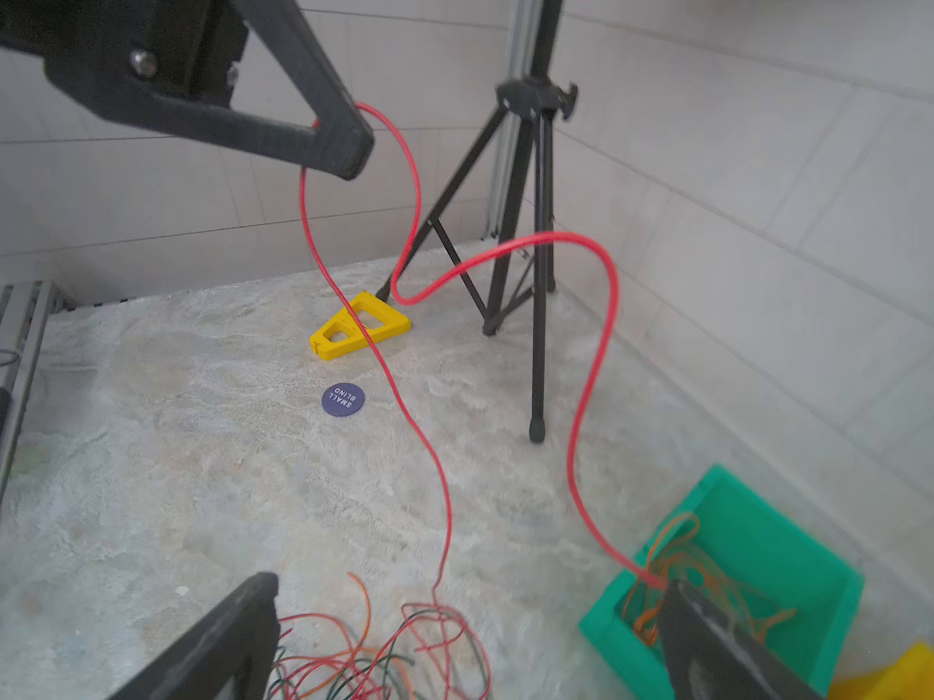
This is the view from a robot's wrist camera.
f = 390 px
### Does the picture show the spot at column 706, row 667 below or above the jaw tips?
Below

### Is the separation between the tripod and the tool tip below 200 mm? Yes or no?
No

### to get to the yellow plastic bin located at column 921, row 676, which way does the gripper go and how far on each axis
Right 314 mm, then down 206 mm, then forward 93 mm

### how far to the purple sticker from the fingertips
406 mm

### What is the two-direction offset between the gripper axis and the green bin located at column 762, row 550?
Right 264 mm, then down 199 mm

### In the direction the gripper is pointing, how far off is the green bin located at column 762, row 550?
184 mm

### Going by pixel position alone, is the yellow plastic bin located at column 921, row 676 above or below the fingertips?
Below

